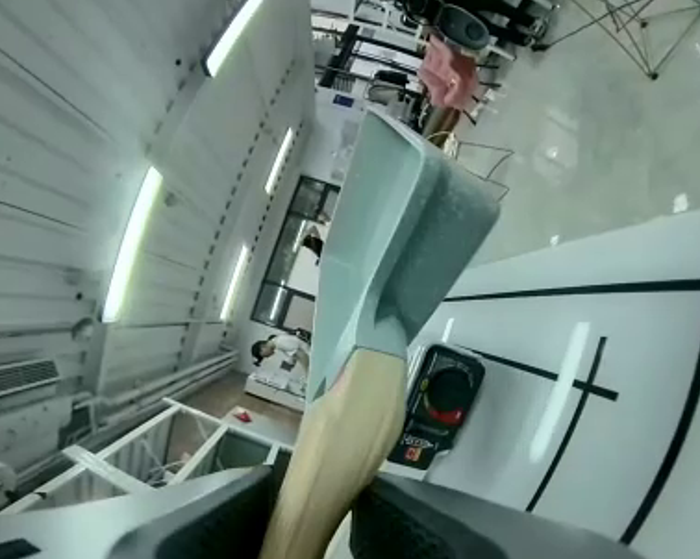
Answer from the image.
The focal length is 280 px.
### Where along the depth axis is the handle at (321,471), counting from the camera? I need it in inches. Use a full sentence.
In camera coordinates, the handle at (321,471) has a depth of 3.0 in.

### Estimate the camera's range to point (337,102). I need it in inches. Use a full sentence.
In camera coordinates, point (337,102) has a depth of 193.1 in.

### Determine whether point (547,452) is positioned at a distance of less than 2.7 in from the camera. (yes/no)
No

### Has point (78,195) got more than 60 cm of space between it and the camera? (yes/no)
Yes

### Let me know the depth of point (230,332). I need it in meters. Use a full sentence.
The camera is separated from point (230,332) by 4.281 m.

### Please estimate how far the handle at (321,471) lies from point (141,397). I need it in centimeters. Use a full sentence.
The handle at (321,471) and point (141,397) are 317.6 cm apart.

